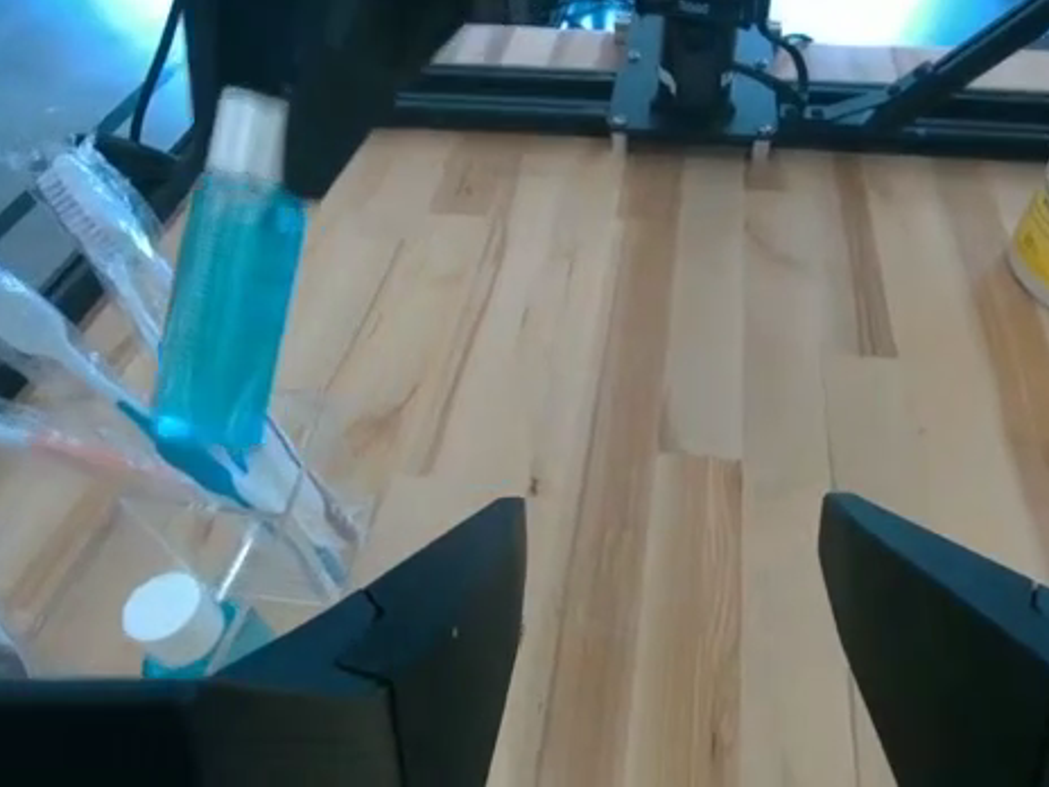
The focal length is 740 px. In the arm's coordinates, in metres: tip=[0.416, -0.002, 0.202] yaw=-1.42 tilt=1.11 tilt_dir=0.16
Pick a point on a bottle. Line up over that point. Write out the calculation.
Bottle: pixel (240, 247)
Where the gripper would land: below the picture
Error right in the picture ≈ -0.108 m
Error up in the picture ≈ 0.094 m
Picture right, in the arm's axes = (cos(yaw), sin(yaw)) = (cos(-1.42), sin(-1.42)) = (0.150, -0.989)
Picture up, in the arm's axes = (-sin(yaw), cos(yaw)) = (0.989, 0.150)
Move = error right × picture right + error up × picture up = -0.108 × (0.150, -0.989) + 0.094 × (0.989, 0.150) = (0.077, 0.121) m
Target = tip + move = (0.416, -0.002) + (0.077, 0.121) = (0.493, 0.119) m
Length of the move = √(0.077² + 0.121²) = 0.143 m
Lined up before the move (within 0.02 m)? 0.143 ≥ 0.02, so no
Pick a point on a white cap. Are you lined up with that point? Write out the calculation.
White cap: pixel (170, 609)
Where the gripper would land: below the picture
Error right in the picture ≈ -0.150 m
Error up in the picture ≈ 0.042 m
Picture right, in the arm's axes = (cos(yaw), sin(yaw)) = (cos(-1.42), sin(-1.42)) = (0.150, -0.989)
Picture up, in the arm's axes = (-sin(yaw), cos(yaw)) = (0.989, 0.150)
Move = error right × picture right + error up × picture up = -0.150 × (0.150, -0.989) + 0.042 × (0.989, 0.150) = (0.019, 0.155) m
Target = tip + move = (0.416, -0.002) + (0.019, 0.155) = (0.435, 0.153) m
Length of the move = √(0.019² + 0.155²) = 0.156 m
Lined up (within 0.02 m)? 0.156 ≥ 0.02, so no
